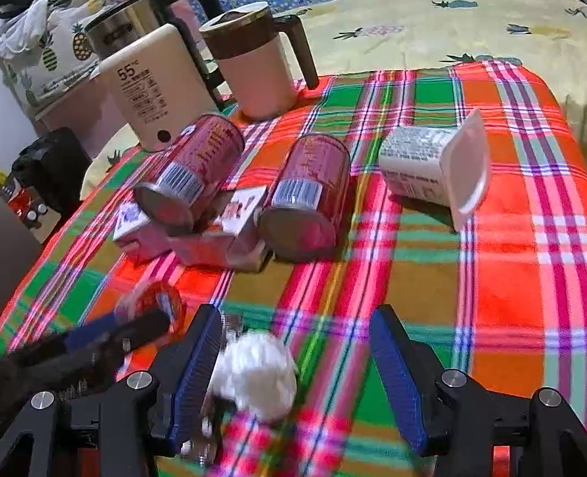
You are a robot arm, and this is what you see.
Locate the crumpled white paper ball and estimate the distance from the camera (inches).
Answer:
256,379, 6.0 inches
Which is the closer of the two, point 25,278 or point 307,361?
Answer:
Point 307,361
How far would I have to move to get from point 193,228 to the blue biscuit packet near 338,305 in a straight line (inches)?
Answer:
No blue biscuit packet visible
